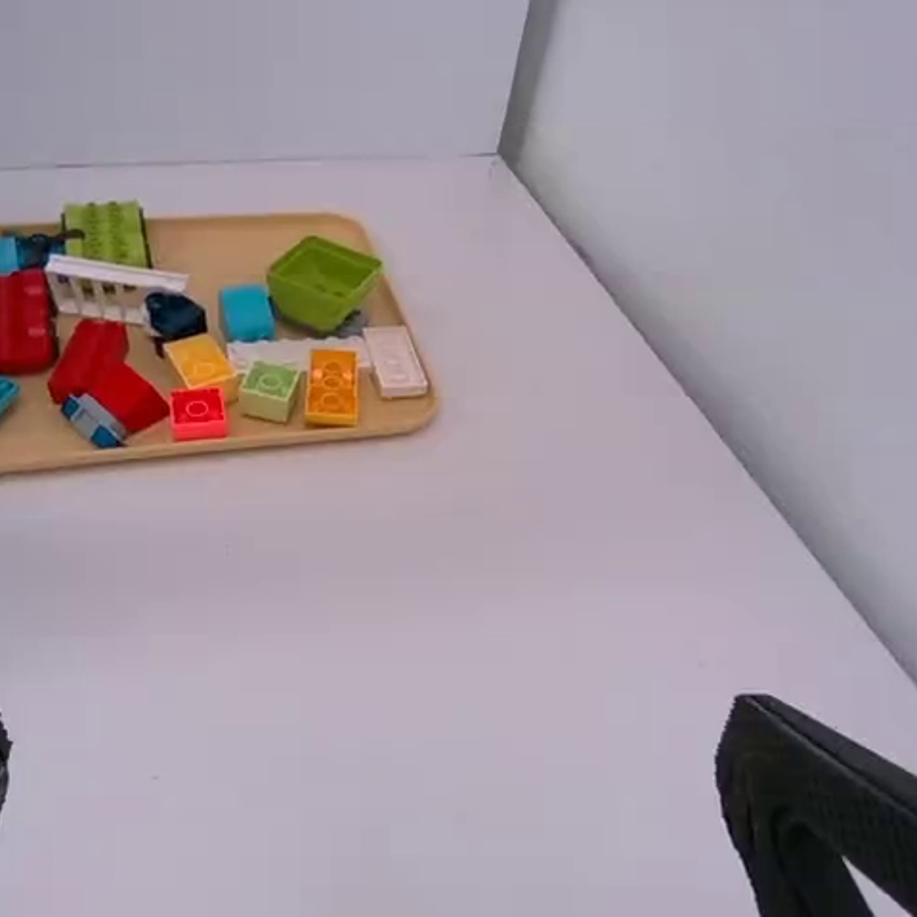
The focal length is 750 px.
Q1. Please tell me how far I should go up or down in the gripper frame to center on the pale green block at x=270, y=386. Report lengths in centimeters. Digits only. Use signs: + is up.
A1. -9

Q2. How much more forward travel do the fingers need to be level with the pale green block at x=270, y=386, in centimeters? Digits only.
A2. 38

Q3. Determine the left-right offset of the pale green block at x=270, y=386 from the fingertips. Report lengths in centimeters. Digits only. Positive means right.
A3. -6

